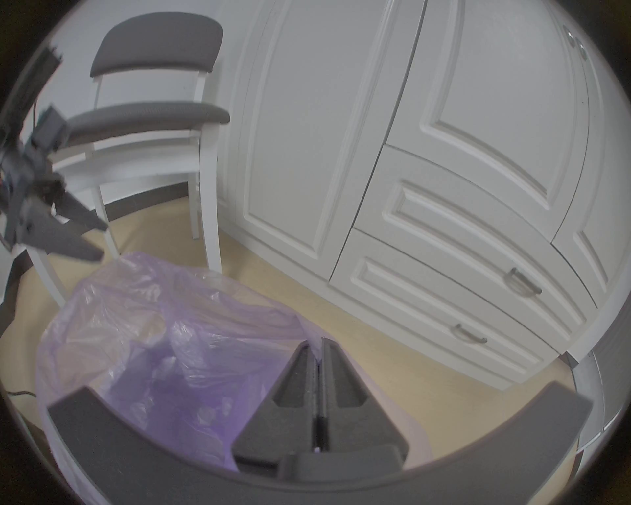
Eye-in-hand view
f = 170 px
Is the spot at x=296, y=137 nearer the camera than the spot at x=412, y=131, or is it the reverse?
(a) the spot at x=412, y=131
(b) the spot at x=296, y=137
(a)
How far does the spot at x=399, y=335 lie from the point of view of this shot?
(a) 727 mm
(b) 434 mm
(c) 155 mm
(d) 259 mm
(b)
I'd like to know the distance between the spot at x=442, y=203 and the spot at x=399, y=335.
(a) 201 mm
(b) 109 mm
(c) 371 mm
(c)
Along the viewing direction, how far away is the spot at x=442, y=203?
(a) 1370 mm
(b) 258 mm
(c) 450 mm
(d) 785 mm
(b)
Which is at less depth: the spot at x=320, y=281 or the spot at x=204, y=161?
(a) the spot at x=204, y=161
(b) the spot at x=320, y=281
(a)
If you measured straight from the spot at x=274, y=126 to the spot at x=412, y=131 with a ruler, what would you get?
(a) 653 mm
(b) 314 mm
(b)
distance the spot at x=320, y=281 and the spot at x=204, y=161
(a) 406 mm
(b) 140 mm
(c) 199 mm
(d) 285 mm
(a)
